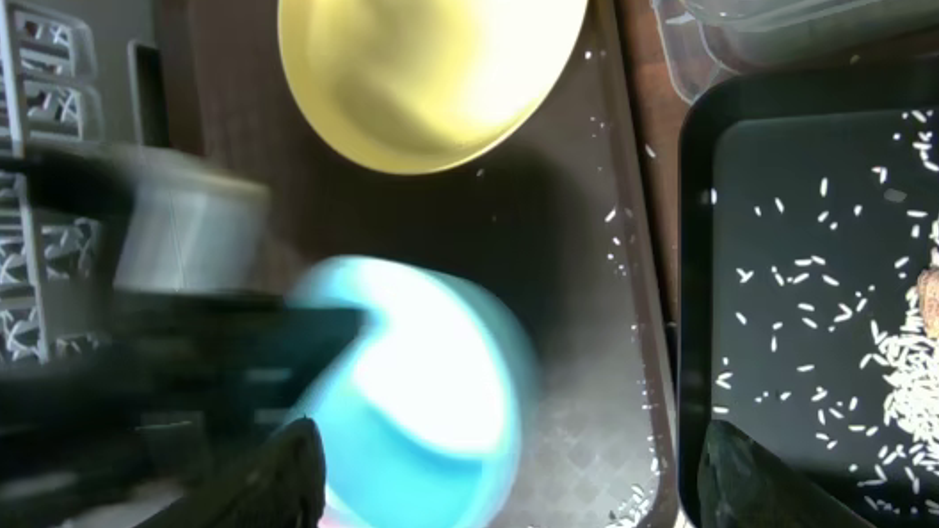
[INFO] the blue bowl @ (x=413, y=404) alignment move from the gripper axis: Left by 4.5 cm, down by 10.9 cm
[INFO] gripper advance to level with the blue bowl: 15.3 cm
